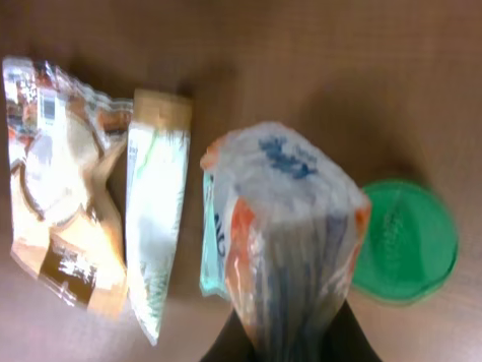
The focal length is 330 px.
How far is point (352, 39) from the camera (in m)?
0.251
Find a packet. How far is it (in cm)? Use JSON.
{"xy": [159, 127], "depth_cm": 25.9}
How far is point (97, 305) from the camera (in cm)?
33.8
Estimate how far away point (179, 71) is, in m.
0.300
